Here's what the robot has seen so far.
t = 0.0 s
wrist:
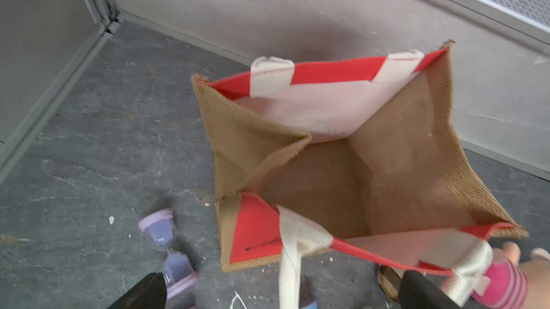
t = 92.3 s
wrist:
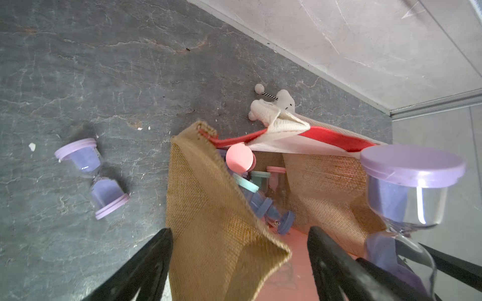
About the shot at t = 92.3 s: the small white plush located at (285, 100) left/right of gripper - right
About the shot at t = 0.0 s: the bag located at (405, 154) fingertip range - 24.5 centimetres
